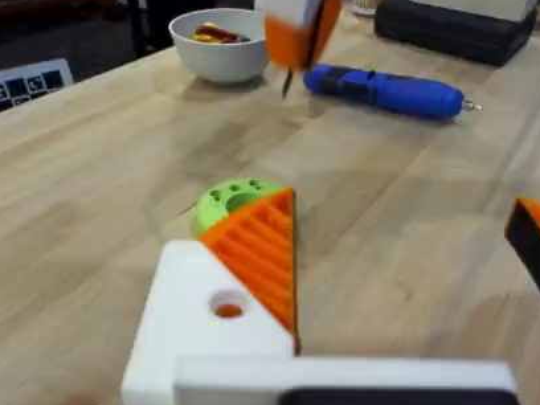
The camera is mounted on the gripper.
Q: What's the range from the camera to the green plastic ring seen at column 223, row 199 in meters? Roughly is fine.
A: 0.43
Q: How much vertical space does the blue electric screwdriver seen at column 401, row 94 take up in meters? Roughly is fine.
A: 0.04
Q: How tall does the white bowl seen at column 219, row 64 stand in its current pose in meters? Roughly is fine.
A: 0.07
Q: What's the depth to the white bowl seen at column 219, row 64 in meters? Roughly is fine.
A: 0.62
